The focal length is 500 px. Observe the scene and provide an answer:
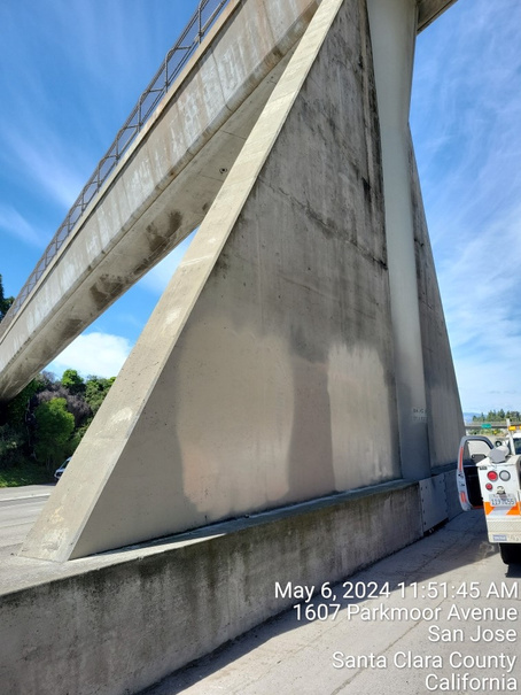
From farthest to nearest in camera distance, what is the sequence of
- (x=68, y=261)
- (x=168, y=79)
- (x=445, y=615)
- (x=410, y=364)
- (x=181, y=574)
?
(x=68, y=261) > (x=168, y=79) > (x=410, y=364) > (x=445, y=615) > (x=181, y=574)

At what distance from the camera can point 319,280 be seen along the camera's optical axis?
24.9 ft

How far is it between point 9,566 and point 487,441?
20.1 feet

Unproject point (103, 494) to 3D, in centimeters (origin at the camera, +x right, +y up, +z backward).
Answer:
(-124, -116, -394)

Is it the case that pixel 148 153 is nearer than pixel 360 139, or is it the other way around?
pixel 360 139

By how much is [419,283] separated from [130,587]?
39.8 feet

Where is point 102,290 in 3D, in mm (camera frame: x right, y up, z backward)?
(-5998, 2181, -18906)

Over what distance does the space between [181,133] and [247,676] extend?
479 inches

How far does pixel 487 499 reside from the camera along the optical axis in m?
6.52

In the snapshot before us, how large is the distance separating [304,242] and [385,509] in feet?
14.6

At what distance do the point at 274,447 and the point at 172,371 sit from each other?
2.05 m

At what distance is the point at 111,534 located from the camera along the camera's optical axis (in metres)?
3.98

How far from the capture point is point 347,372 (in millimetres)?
8250

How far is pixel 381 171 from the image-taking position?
37.1 ft

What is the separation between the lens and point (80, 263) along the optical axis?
58.0ft

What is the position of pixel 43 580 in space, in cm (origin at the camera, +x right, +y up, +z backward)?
(-139, -149, -317)

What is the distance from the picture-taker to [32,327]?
21.9 m

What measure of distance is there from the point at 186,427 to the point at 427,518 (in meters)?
7.11

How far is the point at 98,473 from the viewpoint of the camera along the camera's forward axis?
160 inches

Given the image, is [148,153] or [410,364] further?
[148,153]

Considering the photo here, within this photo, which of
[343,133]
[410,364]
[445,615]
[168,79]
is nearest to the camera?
[445,615]

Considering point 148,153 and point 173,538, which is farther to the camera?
point 148,153

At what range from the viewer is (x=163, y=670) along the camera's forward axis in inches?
151
